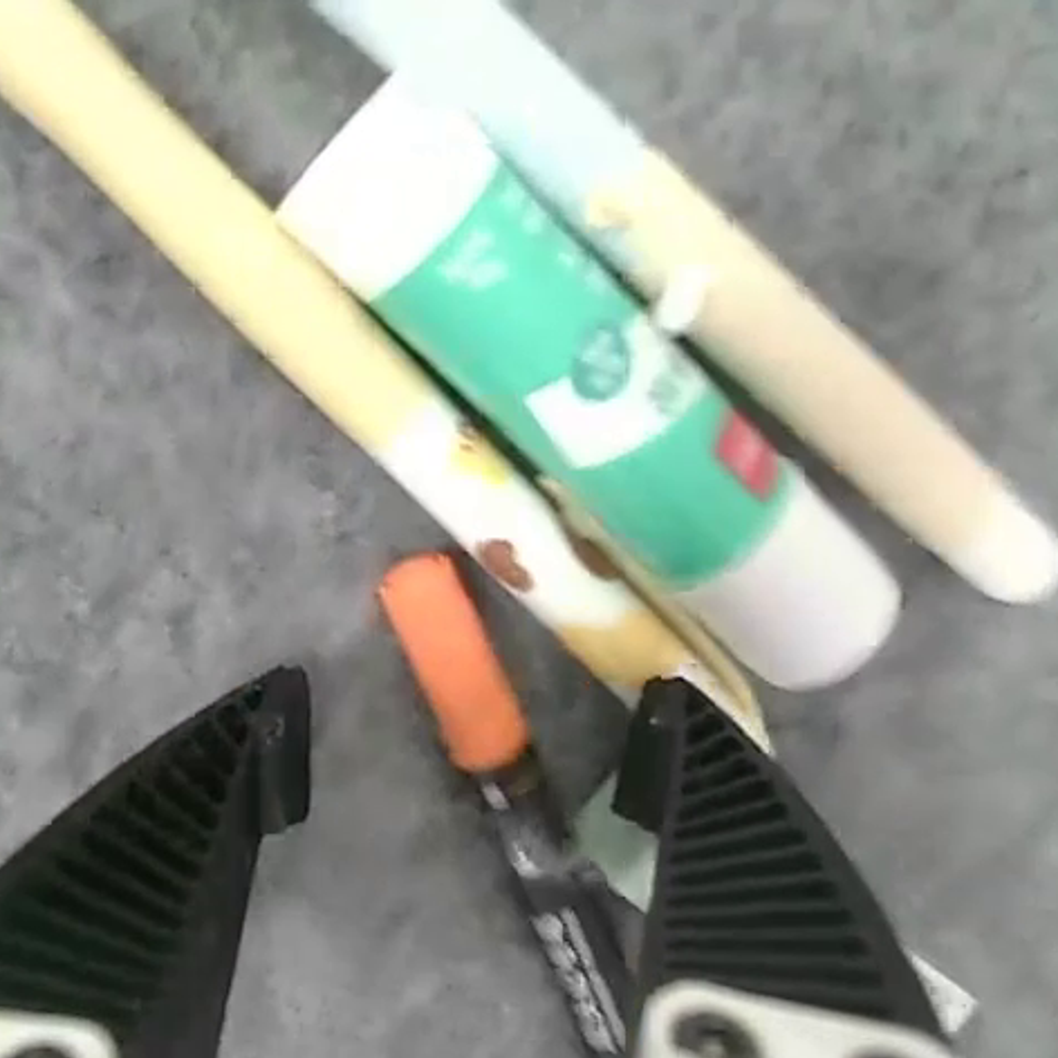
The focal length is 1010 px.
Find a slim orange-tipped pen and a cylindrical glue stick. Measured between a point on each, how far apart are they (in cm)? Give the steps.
Slim orange-tipped pen: at (453, 660), depth ~ 12.2 cm
Cylindrical glue stick: at (579, 379), depth ~ 10.6 cm
Gap across the image ~ 3.4 cm
Depth gap = 12.2 - 10.6 = 1.6 cm
Total distance = sqrt(gap across the image**2 + depth gap**2) = sqrt(3.4**2 + 1.6**2) = 3.8 cm
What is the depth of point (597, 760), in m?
0.140
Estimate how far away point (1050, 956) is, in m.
0.165
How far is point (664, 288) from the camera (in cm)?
11.5
